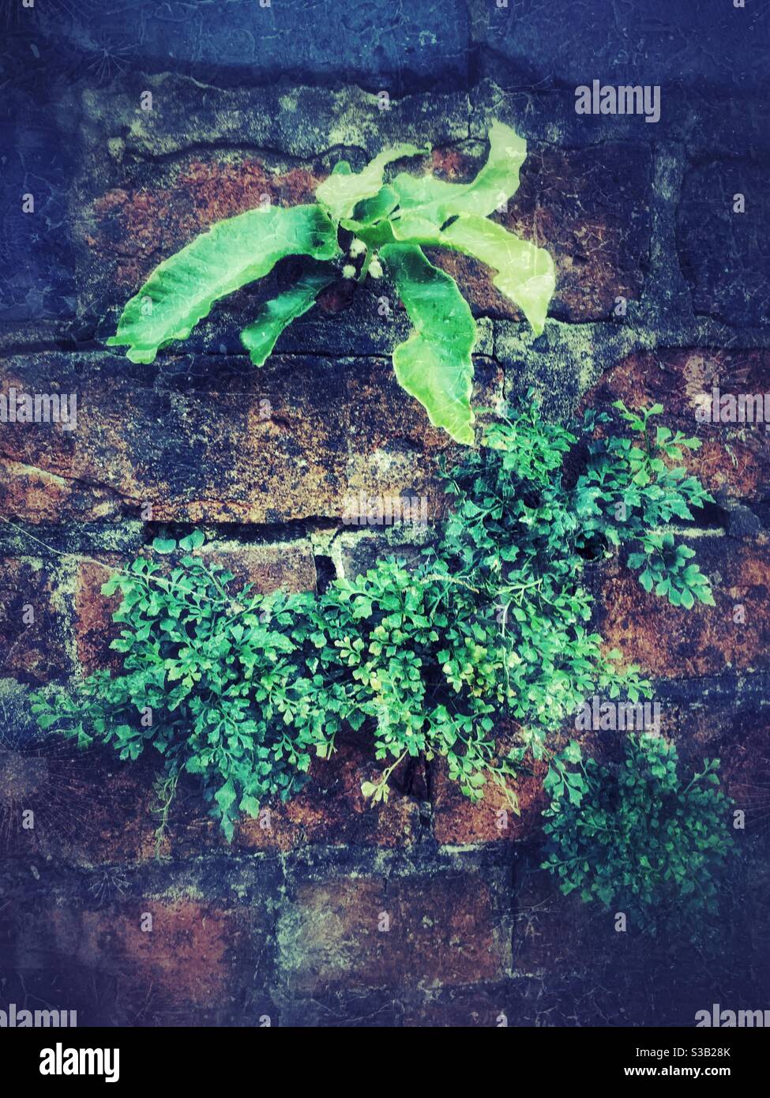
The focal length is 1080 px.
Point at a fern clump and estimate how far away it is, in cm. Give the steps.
Location: (396, 630)
Endpoints: (67, 735), (704, 498)
Span in pixels = sqrt((704 - 67)^2 + (735 - 498)^2) = 680 px
True span: about 29.9 cm
Distance from the camera = focal length * true span / span in pixels = 1080 * 29.9 / 680 = 47.5 cm
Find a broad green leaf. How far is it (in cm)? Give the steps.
Location: (218, 272)
Endpoints: (108, 341), (343, 177)
Span in pixels = sqrt((343 - 108)^2 + (341 - 177)^2) = 287 px
True span: about 11.7 cm
Distance from the camera = focal length * true span / span in pixels = 1080 * 11.7 / 287 = 44.0 cm
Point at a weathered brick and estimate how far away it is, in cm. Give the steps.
Location: (235, 561)
Endpoints: (75, 618), (312, 554)
Span in pixels = sqrt((312 - 75)^2 + (618 - 554)^2) = 245 px
True span: about 11.4 cm
Distance from the camera = focal length * true span / span in pixels = 1080 * 11.4 / 245 = 50.3 cm
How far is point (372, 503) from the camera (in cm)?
50.2
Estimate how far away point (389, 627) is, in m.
0.47
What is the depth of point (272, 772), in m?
0.48
